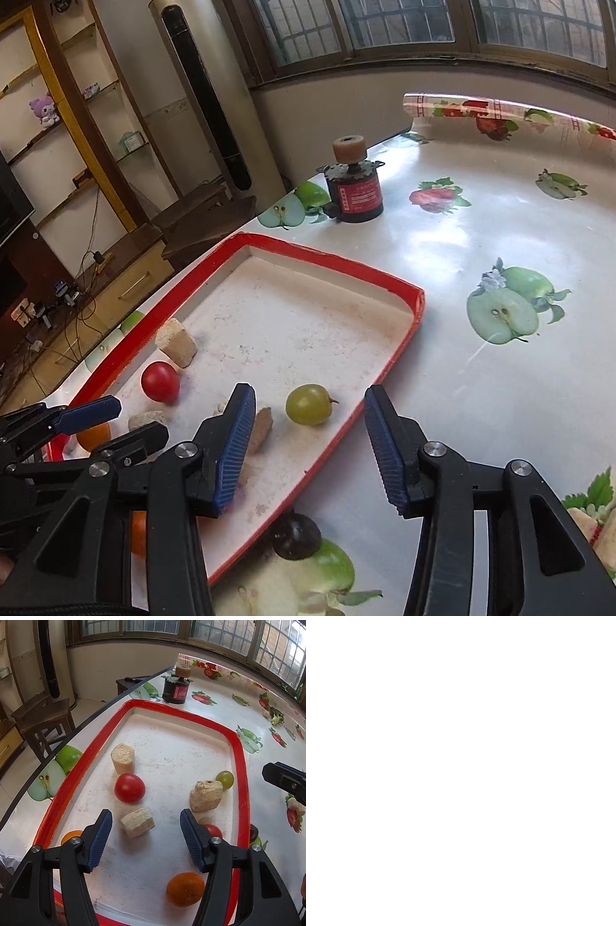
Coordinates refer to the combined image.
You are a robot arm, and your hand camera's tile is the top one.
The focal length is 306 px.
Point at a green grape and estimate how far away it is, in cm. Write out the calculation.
Position in the image: (309, 403)
Edge pixels: (293, 421), (326, 389)
Span in pixels = sqrt((326 - 293)^2 + (421 - 389)^2) = 46 px
Real span: about 2.7 cm
Distance from the camera = focal length * real span / span in pixels = 306 * 2.7 / 46 = 18.0 cm
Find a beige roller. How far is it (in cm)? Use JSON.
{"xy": [350, 148], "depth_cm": 26.6}
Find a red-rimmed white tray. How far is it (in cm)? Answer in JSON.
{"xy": [413, 299], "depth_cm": 20.0}
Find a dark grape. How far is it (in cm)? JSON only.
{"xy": [296, 536], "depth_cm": 12.0}
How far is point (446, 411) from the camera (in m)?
0.166
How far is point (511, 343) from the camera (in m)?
0.179
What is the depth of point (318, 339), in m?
0.224
